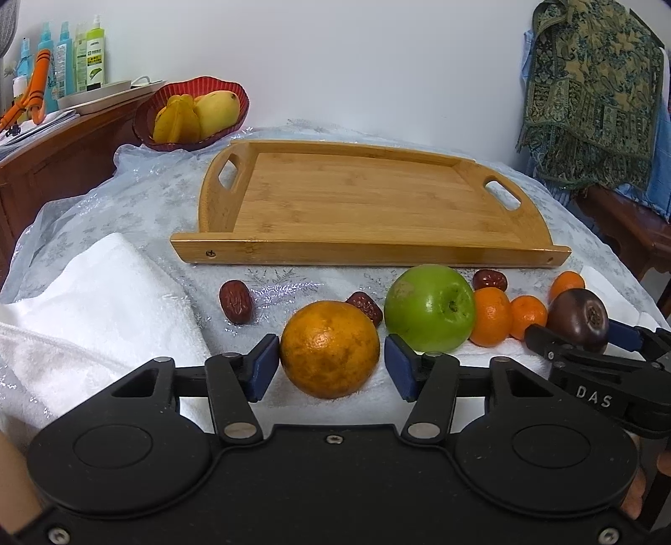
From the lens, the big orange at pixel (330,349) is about 14.2 cm away.
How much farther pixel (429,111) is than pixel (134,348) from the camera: 54.5 cm.
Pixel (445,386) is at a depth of 8.0 cm.
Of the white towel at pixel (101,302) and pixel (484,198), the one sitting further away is pixel (484,198).
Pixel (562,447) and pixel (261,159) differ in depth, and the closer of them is pixel (562,447).
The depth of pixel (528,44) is 53.4 cm.
